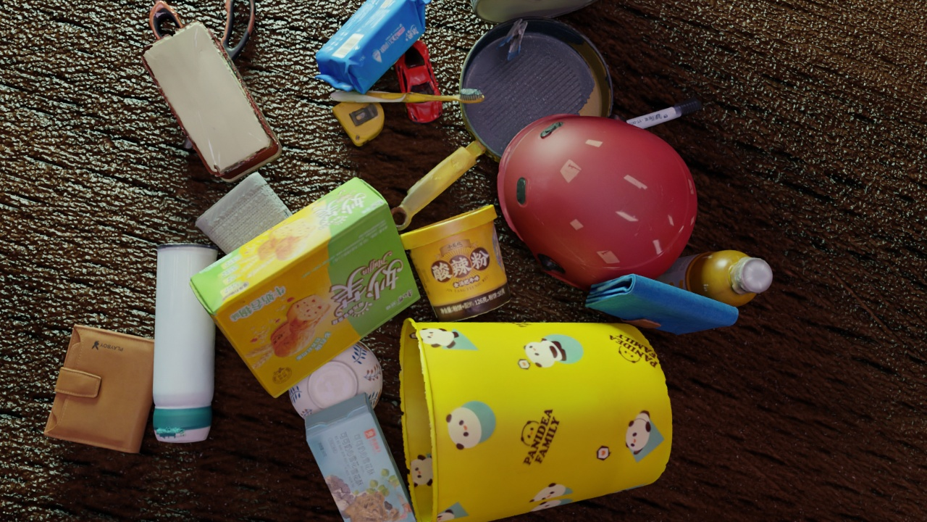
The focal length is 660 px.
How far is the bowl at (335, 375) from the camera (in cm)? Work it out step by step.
Opposite edges: (301, 417), (379, 363)
True size across the view ≈ 11.2 cm
Size in pixels = sqrt((379 - 301)^2 + (417 - 363)^2) = 95 px
Depth = focal length * true size / size in pixels = 660 * 11.2 / 95 = 77.8 cm
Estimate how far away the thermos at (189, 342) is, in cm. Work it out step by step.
Opposite edges: (188, 243), (181, 443)
True size across the view ≈ 23.0 cm
Size in pixels = sqrt((188 - 181)^2 + (443 - 243)^2) = 200 px
Depth = focal length * true size / size in pixels = 660 * 23.0 / 200 = 75.9 cm
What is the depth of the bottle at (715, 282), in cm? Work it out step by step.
Opposite edges: (677, 259), (767, 289)
True size across the view ≈ 11.1 cm
Size in pixels = sqrt((767 - 677)^2 + (289 - 259)^2) = 95 px
Depth = focal length * true size / size in pixels = 660 * 11.1 / 95 = 77.1 cm
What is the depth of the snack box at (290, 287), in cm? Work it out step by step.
Opposite edges: (227, 339), (395, 224)
True size across the view ≈ 22.2 cm
Size in pixels = sqrt((395 - 227)^2 + (339 - 224)^2) = 204 px
Depth = focal length * true size / size in pixels = 660 * 22.2 / 204 = 71.8 cm
